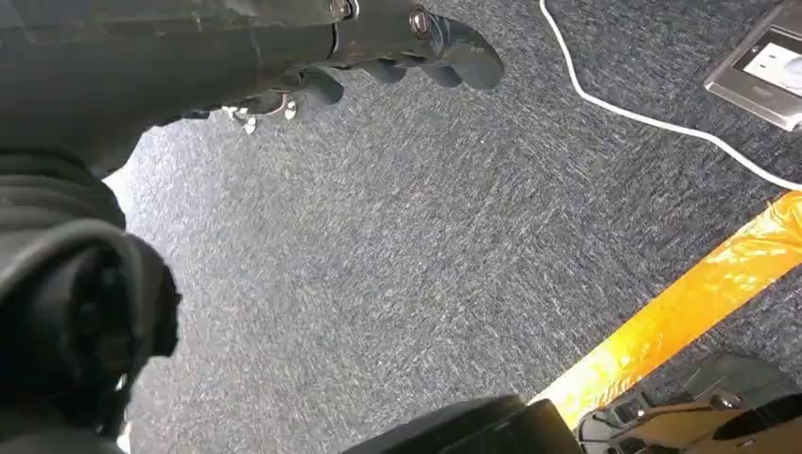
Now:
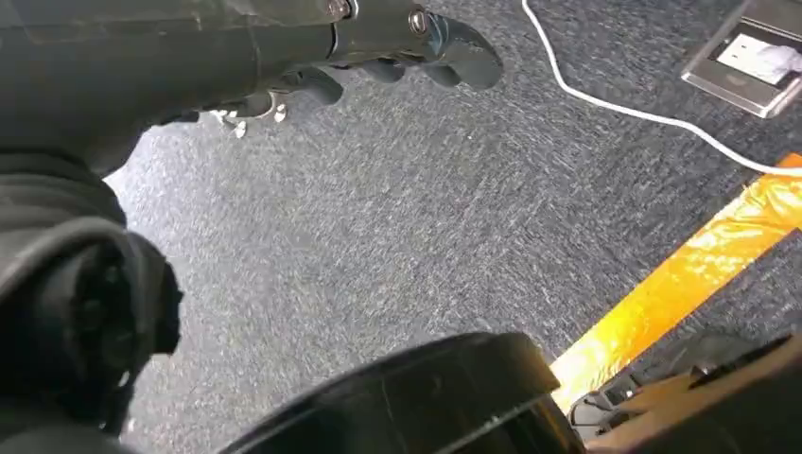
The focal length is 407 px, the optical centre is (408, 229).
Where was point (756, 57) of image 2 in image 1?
[785, 67]
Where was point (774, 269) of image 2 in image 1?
[797, 290]
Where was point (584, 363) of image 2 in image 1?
[593, 377]
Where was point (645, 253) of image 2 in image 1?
[660, 268]
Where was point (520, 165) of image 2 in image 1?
[533, 172]
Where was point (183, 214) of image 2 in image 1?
[192, 208]
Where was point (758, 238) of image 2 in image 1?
[782, 258]
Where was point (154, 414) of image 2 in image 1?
[161, 406]
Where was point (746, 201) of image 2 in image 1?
[770, 219]
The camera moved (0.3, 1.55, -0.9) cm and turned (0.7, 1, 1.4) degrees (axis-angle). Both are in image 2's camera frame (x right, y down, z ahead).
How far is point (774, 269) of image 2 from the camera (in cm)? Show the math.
Same point in image 1: (797, 290)
Lens distortion: small
With the camera's turn undone = (797, 290) rotated by (-0.7, -1, -1.4) degrees = (786, 285)
Parallax in y = 285 - 269 = 16 px
Pixels from centre = 285 - 229 = 56 px
Depth = (focal length * move down - pixels from centre * move ahead) / parallax = (407 * 1.55 - 56 * (-0.9)) / 16 = (630.85 - (-50.4)) / 16 = 681.25 / 16 = 42.6 cm
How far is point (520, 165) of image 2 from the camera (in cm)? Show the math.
Same point in image 1: (533, 172)
Lens distortion: small
With the camera's turn undone = (533, 172) rotated by (-0.7, -1, -1.4) degrees = (524, 174)
Parallax in y = 174 - 165 = 9 px, too small to triangulate
Depth by eye ≈ 62.5 cm
